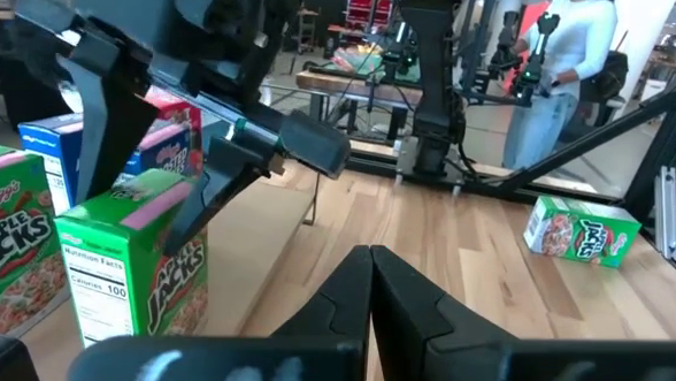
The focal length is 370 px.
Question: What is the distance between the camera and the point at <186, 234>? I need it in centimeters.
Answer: 20.4 centimeters

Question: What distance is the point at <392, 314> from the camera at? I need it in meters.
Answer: 0.078 meters

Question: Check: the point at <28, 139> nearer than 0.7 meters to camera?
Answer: Yes

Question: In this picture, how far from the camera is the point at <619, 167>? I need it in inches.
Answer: 128.9 inches

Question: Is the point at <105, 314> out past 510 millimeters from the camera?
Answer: No

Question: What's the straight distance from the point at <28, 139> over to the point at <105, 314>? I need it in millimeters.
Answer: 180 millimeters

